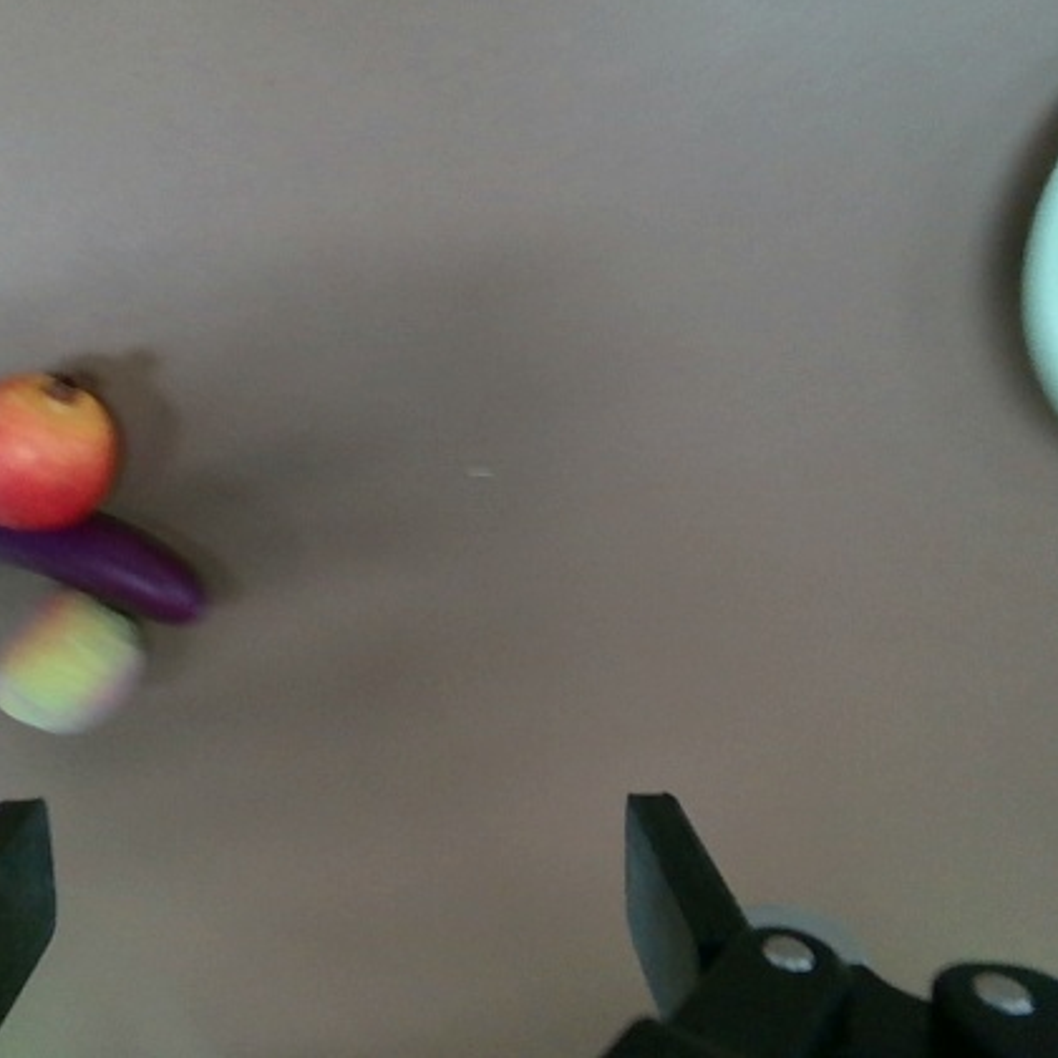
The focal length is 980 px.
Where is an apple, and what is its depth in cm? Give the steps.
Position in the image: (36, 439)
Edge pixels: (40, 374), (40, 527)
Size in pixels = 527 - 374 = 153 px
Real size ~ 7.8 cm
Distance from the camera = focal length * real size / size in pixels = 980 * 7.8 / 153 = 50.0 cm
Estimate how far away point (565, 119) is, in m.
0.44
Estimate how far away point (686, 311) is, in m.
0.46
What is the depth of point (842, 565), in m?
0.49
